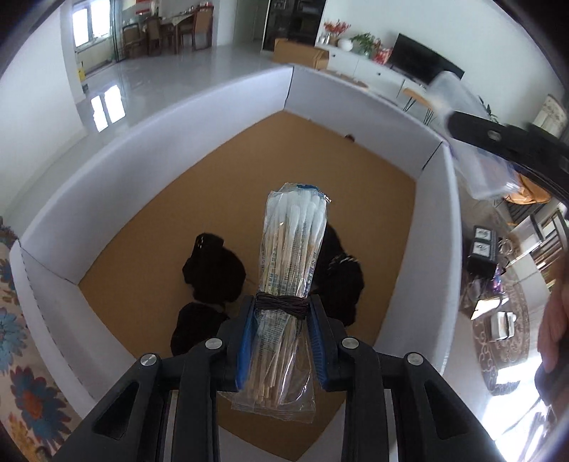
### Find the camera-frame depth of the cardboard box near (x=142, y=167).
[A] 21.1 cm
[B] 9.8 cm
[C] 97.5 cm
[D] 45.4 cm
[A] 21.1 cm

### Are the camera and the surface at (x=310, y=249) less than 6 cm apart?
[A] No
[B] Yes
[A] No

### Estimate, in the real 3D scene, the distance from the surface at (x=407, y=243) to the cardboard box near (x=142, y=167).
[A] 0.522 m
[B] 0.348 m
[B] 0.348 m

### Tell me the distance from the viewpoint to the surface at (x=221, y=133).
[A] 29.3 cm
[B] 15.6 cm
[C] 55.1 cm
[A] 29.3 cm

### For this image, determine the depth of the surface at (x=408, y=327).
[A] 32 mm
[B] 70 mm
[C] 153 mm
[C] 153 mm

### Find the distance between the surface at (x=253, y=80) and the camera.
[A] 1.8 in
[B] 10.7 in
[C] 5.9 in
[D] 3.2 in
[B] 10.7 in

